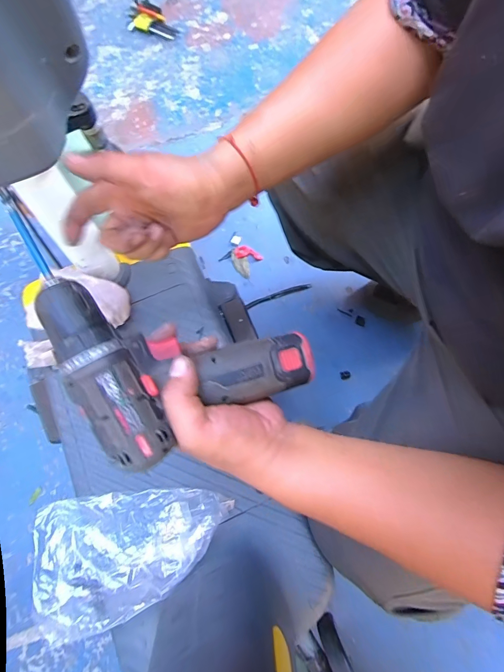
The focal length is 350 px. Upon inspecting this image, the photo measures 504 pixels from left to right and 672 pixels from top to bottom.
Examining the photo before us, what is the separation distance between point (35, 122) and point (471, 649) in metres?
1.158

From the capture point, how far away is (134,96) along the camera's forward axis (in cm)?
102.9

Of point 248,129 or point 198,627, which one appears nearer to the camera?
point 198,627

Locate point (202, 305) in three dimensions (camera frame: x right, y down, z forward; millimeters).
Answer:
(-69, -43, 492)

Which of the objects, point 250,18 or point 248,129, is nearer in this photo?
point 248,129

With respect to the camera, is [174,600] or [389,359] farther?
[389,359]

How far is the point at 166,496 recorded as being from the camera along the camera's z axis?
40.5 centimetres

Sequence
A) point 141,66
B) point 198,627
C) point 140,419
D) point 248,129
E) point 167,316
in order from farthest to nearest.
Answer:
point 141,66, point 167,316, point 248,129, point 198,627, point 140,419

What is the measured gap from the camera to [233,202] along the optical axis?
13.96 inches

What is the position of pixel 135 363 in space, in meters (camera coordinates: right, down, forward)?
(-0.089, 0.021, 0.267)

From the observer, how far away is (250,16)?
110.0 centimetres

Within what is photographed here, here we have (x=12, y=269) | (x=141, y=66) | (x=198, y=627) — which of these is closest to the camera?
(x=198, y=627)

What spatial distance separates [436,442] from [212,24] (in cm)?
134.1

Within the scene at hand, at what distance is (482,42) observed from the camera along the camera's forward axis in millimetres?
235

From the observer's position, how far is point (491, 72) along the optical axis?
0.235m

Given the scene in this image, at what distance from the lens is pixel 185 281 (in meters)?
0.503

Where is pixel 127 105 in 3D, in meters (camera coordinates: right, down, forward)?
(-0.359, -0.666, 1.019)

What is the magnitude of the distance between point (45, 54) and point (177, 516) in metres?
0.468

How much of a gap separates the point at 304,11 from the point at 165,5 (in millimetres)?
435

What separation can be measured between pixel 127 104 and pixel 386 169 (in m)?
0.915

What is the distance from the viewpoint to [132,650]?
0.378 meters

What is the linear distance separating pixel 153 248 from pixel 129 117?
0.874m

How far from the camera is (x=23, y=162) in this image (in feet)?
1.040
